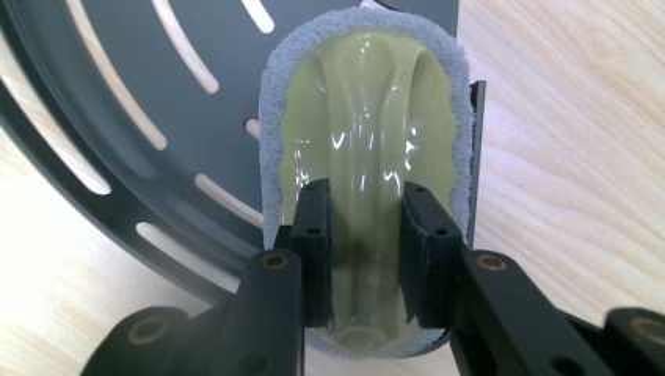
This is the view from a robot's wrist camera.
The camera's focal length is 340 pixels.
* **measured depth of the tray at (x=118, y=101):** 17.3 centimetres
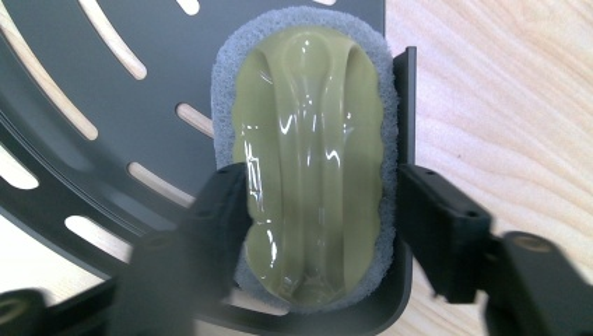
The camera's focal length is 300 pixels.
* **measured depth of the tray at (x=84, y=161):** 15.6 centimetres
